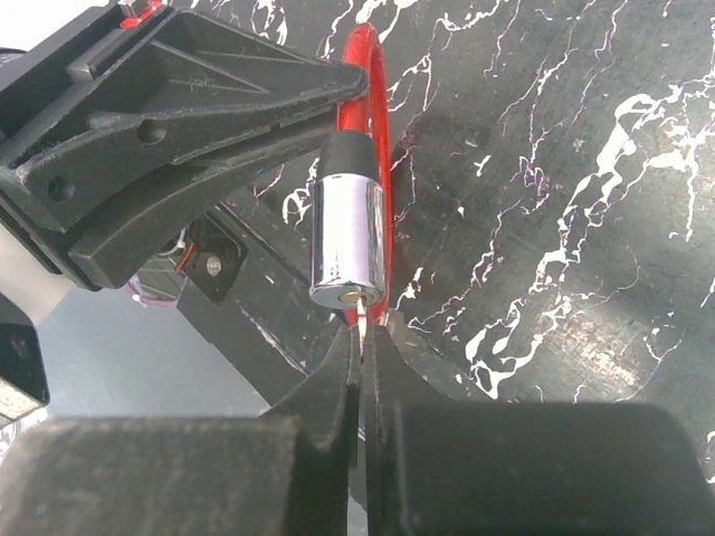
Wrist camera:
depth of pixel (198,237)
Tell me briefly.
The distance between the lens and pixel (198,237) is 19.7in.
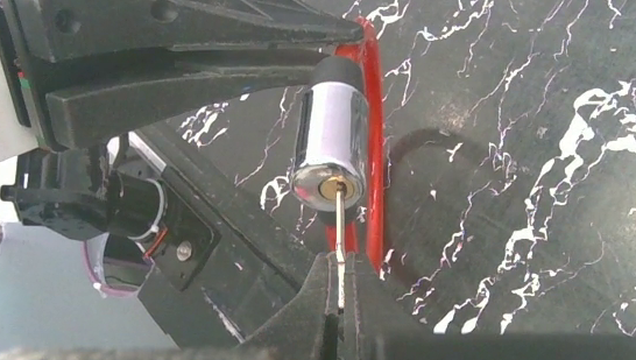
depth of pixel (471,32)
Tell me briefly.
The distance between the lens and pixel (471,32) is 15.3in.
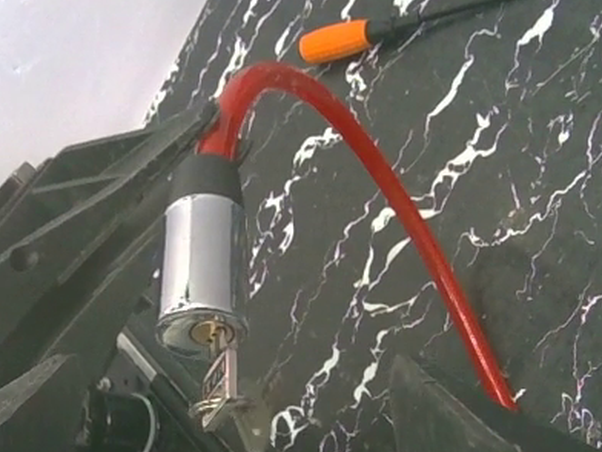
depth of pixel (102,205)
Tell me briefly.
The distance between the lens and pixel (102,205) is 8.4in.
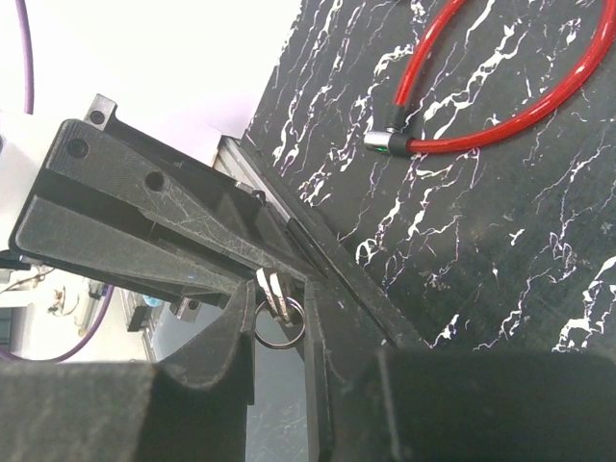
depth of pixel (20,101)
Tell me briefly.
The distance between the lens and pixel (20,101) is 24.1in.
